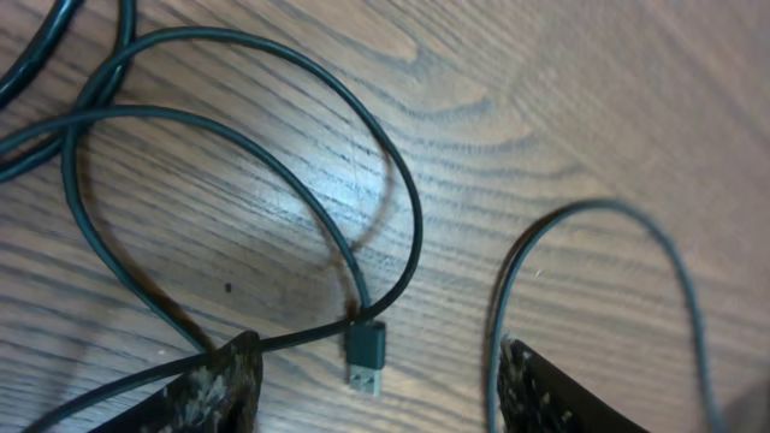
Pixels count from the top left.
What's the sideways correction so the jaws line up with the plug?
0.7 cm to the left.
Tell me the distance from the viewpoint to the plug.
15.0 cm.
